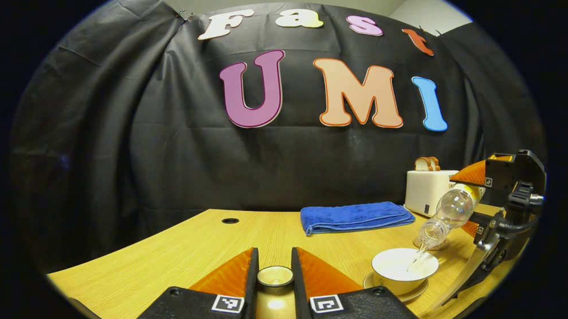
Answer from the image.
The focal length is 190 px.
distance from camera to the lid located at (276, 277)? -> 95 mm
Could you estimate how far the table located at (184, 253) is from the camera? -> 268 mm
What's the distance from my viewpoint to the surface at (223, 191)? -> 673 mm
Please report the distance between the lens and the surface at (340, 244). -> 344 mm
